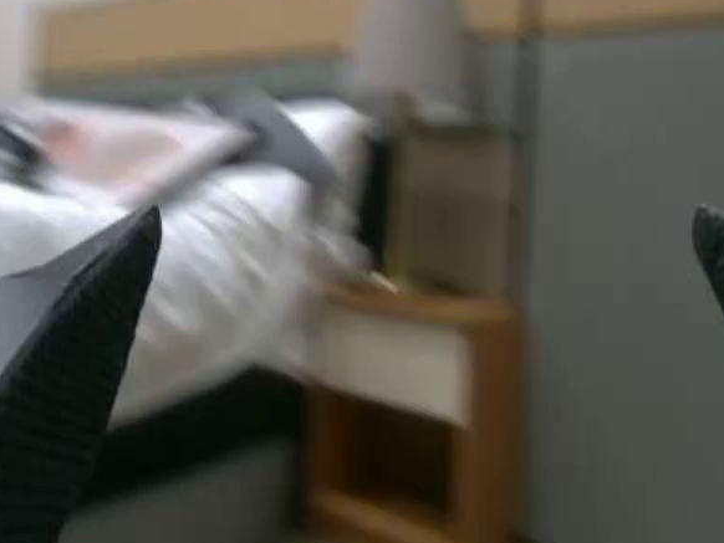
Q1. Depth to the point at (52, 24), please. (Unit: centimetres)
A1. 256.0

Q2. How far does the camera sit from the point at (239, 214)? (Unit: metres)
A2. 1.104

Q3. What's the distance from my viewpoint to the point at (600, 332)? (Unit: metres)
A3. 1.298

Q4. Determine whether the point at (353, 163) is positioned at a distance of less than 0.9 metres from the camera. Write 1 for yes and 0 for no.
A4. 0

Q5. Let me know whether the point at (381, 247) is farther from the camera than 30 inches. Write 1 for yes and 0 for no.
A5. 1

